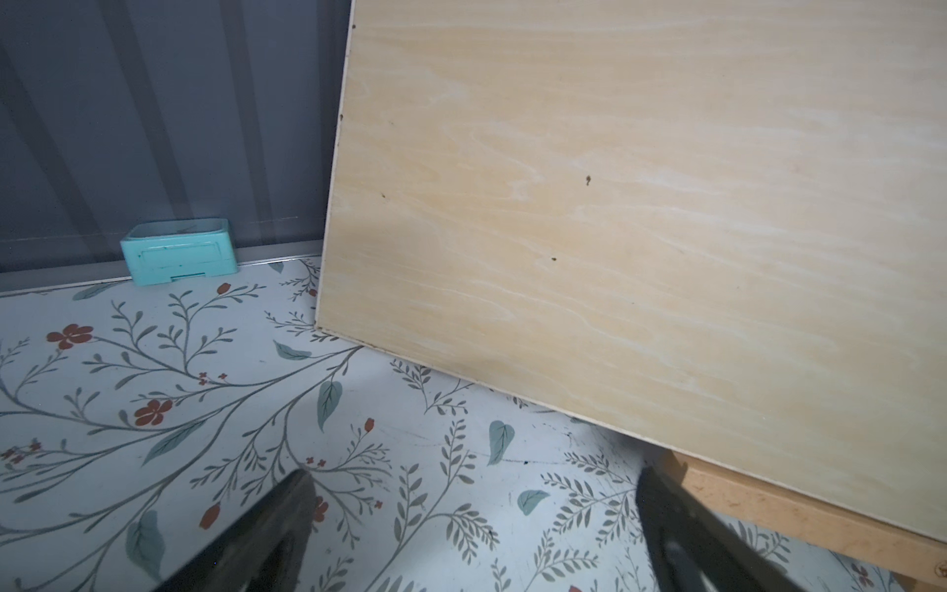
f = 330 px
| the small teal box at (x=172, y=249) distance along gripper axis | 15.5 centimetres |
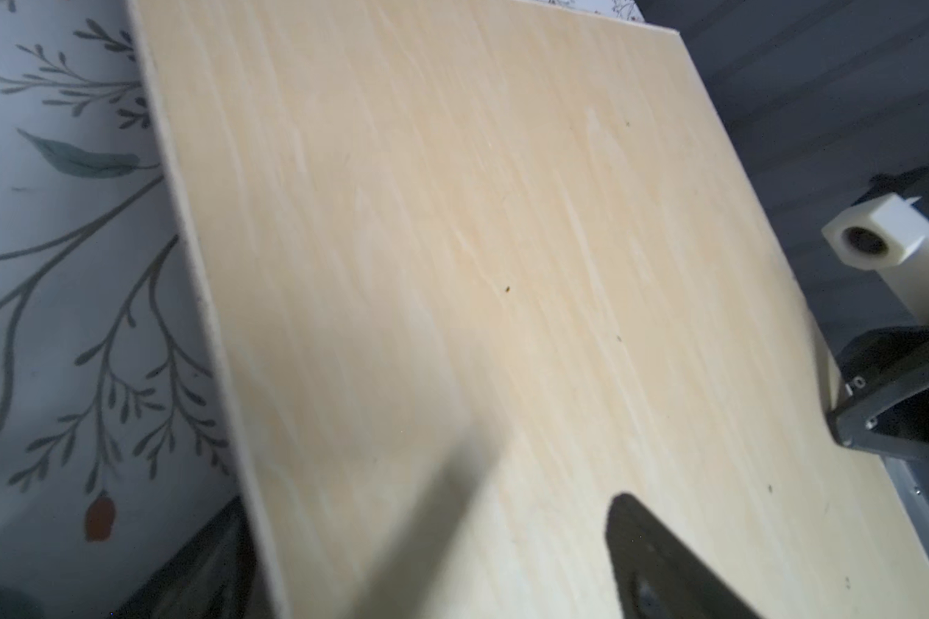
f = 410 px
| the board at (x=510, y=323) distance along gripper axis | 4.9 centimetres |
